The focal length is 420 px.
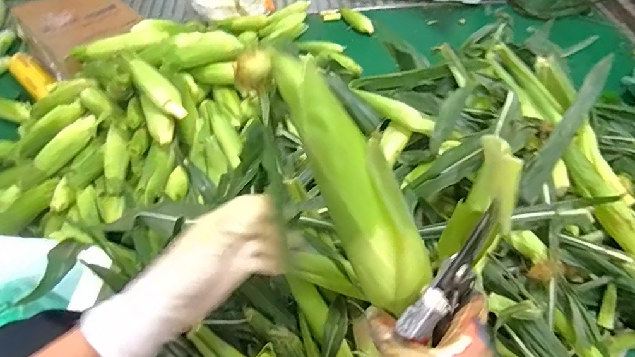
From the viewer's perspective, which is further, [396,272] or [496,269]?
[496,269]

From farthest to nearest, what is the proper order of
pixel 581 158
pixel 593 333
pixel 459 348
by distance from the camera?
1. pixel 581 158
2. pixel 593 333
3. pixel 459 348

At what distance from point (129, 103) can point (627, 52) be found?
1.614 m

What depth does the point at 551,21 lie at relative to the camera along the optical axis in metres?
1.674

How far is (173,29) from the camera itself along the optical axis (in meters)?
1.116

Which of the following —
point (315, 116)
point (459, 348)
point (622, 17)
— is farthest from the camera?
point (622, 17)

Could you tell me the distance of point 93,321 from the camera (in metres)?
0.317

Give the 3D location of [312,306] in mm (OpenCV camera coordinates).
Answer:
(-6, 142, 461)

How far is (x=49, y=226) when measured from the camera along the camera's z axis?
39.39 inches

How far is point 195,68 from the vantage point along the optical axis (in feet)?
3.453

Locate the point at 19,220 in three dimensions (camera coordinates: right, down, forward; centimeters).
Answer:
(-72.4, 10.2, 101.7)

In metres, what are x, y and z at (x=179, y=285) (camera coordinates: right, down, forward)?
(-0.104, 0.081, 0.316)

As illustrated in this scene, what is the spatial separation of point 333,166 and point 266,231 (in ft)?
0.339

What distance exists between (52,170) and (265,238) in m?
0.860

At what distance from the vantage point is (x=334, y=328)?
1.489 ft

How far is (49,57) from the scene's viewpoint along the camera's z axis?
130.0 centimetres

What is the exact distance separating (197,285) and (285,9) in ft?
5.020

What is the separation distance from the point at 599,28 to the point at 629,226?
1.388 meters

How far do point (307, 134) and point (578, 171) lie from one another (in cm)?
40.0

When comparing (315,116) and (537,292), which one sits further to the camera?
(537,292)

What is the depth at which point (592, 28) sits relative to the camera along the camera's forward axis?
1573 mm

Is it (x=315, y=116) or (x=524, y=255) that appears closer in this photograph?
(x=315, y=116)

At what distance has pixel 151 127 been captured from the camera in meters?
0.967
